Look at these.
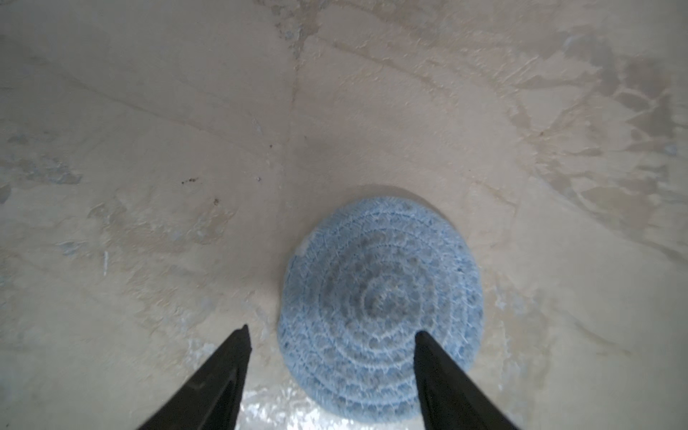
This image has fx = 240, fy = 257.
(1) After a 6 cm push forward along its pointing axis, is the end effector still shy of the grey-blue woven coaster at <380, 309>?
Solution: no
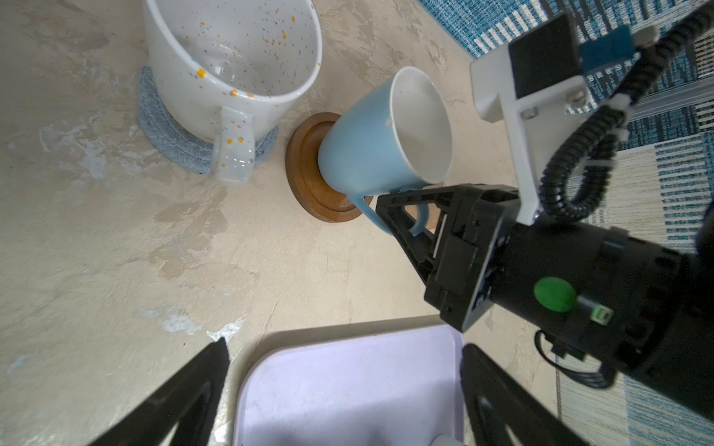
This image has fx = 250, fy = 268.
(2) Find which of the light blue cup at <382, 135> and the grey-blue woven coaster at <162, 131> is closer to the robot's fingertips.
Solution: the light blue cup
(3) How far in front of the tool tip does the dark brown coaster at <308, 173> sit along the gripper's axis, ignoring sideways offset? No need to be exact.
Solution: 17 cm
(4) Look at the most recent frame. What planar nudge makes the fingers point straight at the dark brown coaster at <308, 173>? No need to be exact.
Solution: left: 3 cm, then up: 1 cm
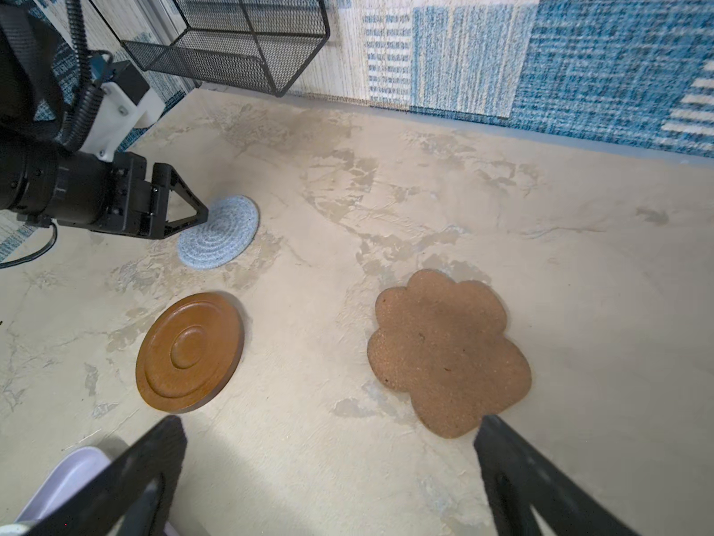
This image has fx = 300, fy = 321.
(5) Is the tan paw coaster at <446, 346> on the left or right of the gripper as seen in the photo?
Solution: right
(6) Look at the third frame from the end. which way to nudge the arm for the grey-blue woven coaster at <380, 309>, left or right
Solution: right
